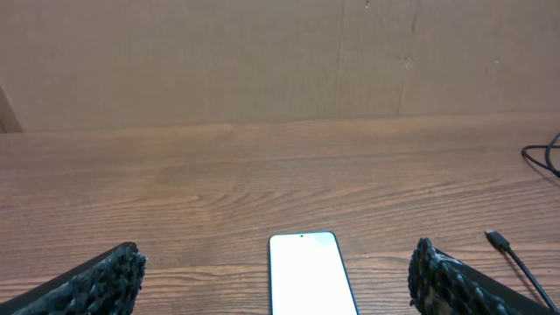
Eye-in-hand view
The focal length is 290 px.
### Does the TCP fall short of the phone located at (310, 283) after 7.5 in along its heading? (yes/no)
No

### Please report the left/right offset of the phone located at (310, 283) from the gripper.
From here, 29 mm to the right.

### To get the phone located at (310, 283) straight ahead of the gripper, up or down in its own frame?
It's down.

